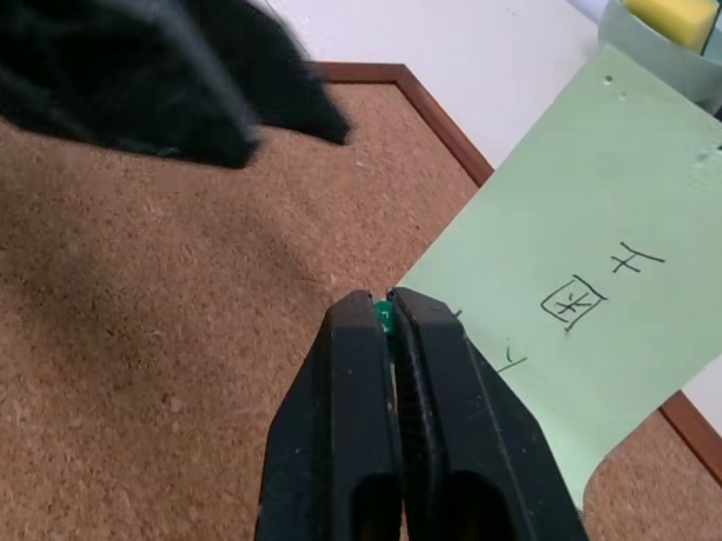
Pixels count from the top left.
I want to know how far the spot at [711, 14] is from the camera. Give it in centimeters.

Maybe 44 cm.

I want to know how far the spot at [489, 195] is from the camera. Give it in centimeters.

Maybe 14 cm.

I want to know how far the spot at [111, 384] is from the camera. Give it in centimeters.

Maybe 15 cm.

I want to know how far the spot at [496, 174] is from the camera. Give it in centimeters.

Maybe 14 cm.

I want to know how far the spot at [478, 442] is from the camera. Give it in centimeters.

Maybe 6 cm.

